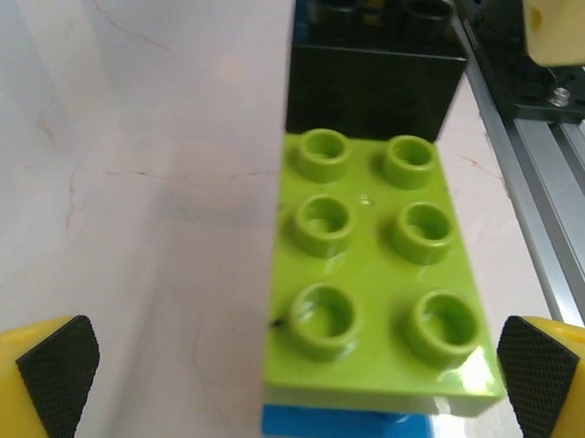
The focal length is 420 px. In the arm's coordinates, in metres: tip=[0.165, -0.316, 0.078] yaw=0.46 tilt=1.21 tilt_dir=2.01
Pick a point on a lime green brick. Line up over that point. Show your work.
Lime green brick: pixel (377, 324)
Going straight down, the gripper lands at: (297, 338)
Error right in the picture: about 0.011 m
Error up in the picture: about -0.012 m (measured parallel to the ground, though from here the point appears above the landing spot)
Picture right, in the arm's axes = (cos(yaw), sin(yaw)) = (cos(0.46), sin(0.46)) = (0.896, 0.444)
Picture up, in the arm's axes = (-sin(yaw), cos(yaw)) = (-0.444, 0.896)
Move = error right * picture right + error up * picture up = 0.011 * (0.896, 0.444) + (-0.012) * (-0.444, 0.896) = (0.015, -0.006) m
New position = tip + move = (0.165, -0.316) + (0.015, -0.006) = (0.180, -0.322) m
Length of the move = sqrt(0.015^2 + (-0.006)^2) = 0.016 m
Lined up already (within 0.02 m)? 0.016 < 0.02, so yes
